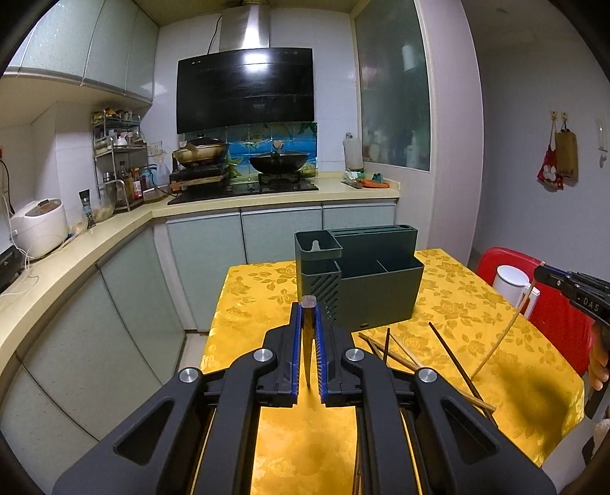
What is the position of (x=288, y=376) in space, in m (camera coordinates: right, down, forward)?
(-0.005, 0.037, 0.065)

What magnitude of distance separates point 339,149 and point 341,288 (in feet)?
4.529

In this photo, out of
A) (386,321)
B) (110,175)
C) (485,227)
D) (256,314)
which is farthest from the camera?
(485,227)

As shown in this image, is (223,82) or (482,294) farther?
(223,82)

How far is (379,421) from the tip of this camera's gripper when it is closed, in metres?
0.089

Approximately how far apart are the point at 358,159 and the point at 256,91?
77.8 cm

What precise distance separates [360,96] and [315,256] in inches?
59.75

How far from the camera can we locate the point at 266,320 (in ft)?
1.400

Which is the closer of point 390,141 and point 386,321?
point 386,321

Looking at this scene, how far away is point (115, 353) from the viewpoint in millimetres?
528

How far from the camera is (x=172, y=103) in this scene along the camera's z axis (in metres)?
1.143

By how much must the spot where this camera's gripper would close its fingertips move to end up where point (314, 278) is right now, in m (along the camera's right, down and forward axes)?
(0.014, 0.002, 0.198)

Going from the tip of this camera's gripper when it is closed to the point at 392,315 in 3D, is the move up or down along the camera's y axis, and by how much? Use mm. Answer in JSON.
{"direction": "down", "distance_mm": 77}

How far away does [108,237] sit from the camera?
0.597m

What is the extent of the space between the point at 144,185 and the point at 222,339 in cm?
124.6

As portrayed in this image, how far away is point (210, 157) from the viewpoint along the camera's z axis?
1.063 m

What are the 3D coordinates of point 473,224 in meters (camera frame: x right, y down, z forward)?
(0.807, -0.136, 0.904)

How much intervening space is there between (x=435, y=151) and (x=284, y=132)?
976 mm

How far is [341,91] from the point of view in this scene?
1.308 metres

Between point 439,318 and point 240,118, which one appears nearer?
point 439,318

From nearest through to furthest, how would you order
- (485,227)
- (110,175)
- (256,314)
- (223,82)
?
(256,314), (110,175), (223,82), (485,227)

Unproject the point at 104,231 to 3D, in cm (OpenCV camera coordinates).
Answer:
(-77.9, -8.4, 66.7)

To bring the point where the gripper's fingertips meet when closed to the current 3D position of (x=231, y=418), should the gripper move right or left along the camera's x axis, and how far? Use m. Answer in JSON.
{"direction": "left", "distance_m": 0.017}

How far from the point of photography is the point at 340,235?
1.173 feet

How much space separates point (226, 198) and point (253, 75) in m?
0.803

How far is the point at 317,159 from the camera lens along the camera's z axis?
148.9 cm

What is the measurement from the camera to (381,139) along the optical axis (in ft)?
3.914
